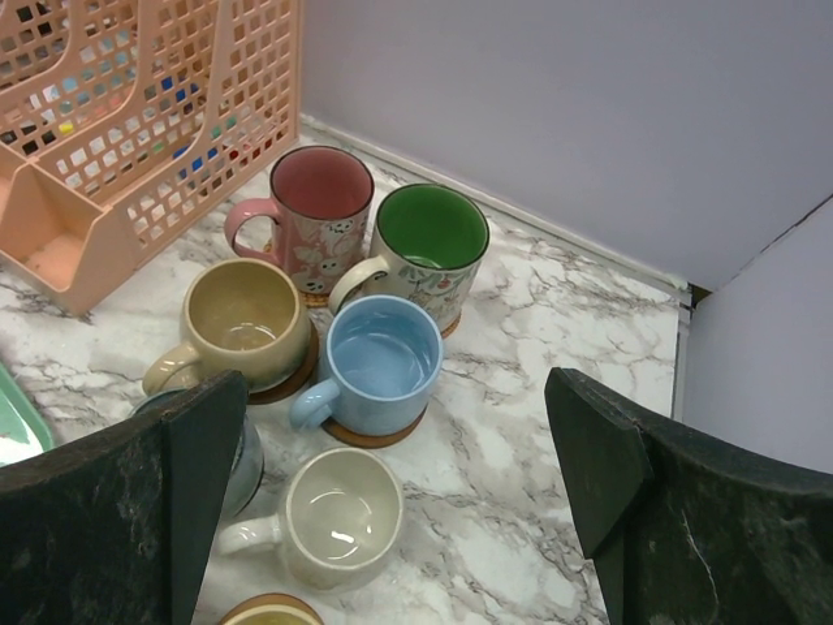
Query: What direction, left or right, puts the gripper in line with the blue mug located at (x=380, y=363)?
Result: Easy: left.
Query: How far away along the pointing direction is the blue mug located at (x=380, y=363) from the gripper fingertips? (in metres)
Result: Estimated 0.189 metres.
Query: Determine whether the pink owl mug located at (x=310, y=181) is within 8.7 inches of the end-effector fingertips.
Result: No
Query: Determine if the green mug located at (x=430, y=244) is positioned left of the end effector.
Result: No
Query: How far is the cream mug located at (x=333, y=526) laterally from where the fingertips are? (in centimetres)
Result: Estimate: 6.0 centimetres to the left.
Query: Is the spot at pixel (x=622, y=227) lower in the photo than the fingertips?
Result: No.
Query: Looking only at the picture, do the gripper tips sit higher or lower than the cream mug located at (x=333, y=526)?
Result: In the picture, the gripper tips appear higher than the cream mug located at (x=333, y=526).
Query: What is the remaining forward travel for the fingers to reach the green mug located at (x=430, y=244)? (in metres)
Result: Roughly 0.311 metres.
